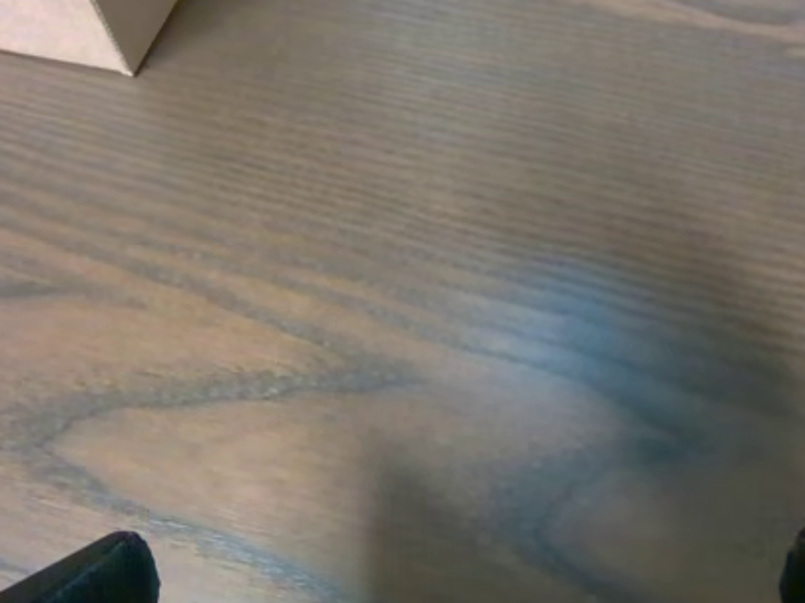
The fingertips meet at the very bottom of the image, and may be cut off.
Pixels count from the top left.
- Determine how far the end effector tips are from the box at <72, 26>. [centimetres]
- Roughly 23.4 cm
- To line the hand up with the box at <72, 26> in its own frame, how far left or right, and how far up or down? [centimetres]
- 13.6 cm to the left; 8.0 cm up
